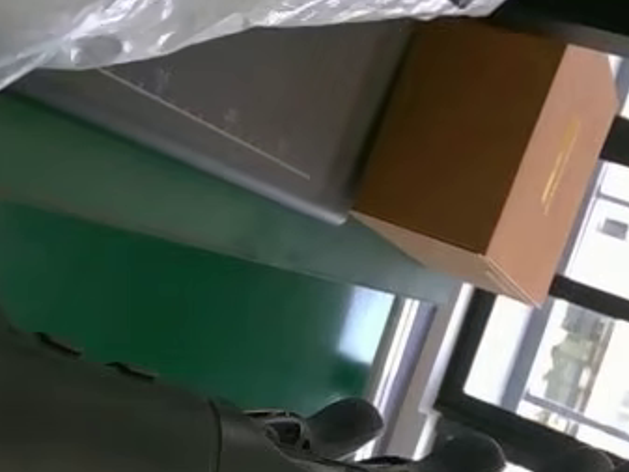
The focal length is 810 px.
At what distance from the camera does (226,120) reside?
37.9 cm

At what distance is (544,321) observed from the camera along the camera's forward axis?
3291 mm

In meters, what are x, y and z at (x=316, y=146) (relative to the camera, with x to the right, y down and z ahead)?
(0.003, -0.049, 0.451)

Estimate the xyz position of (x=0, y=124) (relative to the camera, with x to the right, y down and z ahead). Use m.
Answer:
(-0.111, -0.040, 0.318)

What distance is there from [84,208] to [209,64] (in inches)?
3.24

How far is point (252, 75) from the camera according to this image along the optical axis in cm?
38.4

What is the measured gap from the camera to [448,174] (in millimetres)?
508

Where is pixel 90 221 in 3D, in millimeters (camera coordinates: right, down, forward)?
(-103, -7, 410)

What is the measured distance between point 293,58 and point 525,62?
6.80 inches

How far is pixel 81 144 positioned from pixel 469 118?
24.8 cm

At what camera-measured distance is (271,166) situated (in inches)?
16.56

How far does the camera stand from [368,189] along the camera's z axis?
1.702 feet

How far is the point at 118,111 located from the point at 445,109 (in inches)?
9.51

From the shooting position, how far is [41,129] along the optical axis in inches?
13.11

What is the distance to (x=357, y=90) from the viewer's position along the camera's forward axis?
0.468m

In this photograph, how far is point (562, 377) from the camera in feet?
10.505

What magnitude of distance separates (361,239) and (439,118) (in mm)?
129
